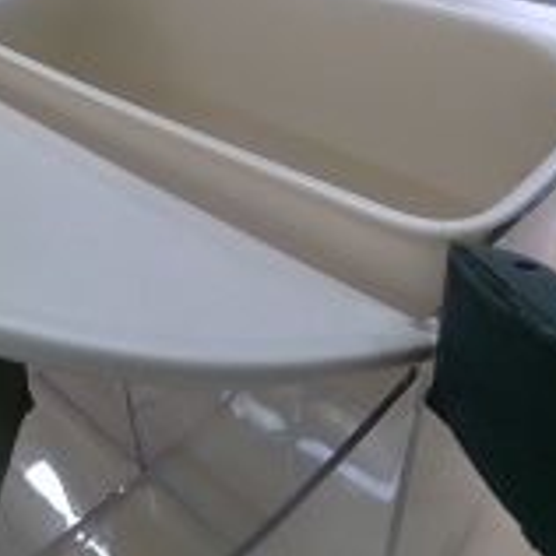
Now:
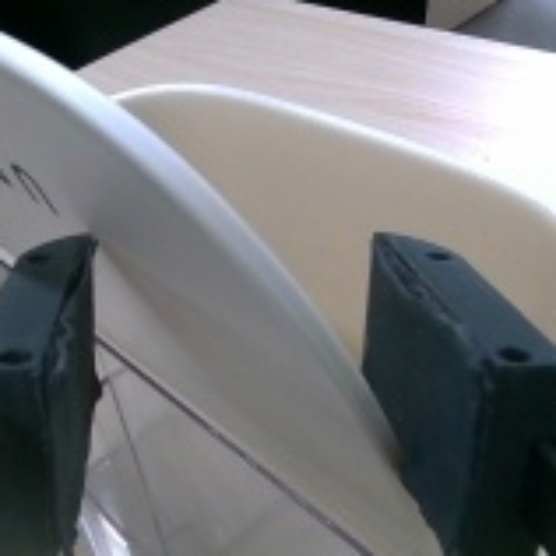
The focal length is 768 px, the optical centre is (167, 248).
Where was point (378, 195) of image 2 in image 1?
[361, 50]
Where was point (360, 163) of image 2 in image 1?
[344, 18]
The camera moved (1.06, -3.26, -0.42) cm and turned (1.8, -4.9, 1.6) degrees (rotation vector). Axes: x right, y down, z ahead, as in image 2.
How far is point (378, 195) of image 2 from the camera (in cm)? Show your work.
In image 1: (361, 50)
Lens distortion: small
Corrected for the turn = (361, 50) rotated by (-1.8, 4.9, -1.6) degrees = (425, 65)
Disparity in y = 65 - 195 = -130 px
Pixels from centre = 65 - 248 = -183 px
Depth = (focal length * move down - pixels from centre * move ahead) / disparity = (768 * (-3.26) - (-183) * (-0.42)) / (-130) = (-2503.68 - 76.86) / (-130) = -2580.54 / (-130) = 19.9 cm
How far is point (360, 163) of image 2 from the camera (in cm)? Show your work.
In image 1: (344, 18)
Lens distortion: small
Corrected for the turn = (344, 18) rotated by (-1.8, 4.9, -1.6) degrees = (406, 33)
Disparity in y = 33 - 163 = -130 px
Pixels from centre = 33 - 248 = -215 px
Depth = (focal length * move down - pixels from centre * move ahead) / disparity = (768 * (-3.26) - (-215) * (-0.42)) / (-130) = (-2503.68 - 90.3) / (-130) = -2593.98 / (-130) = 20.0 cm
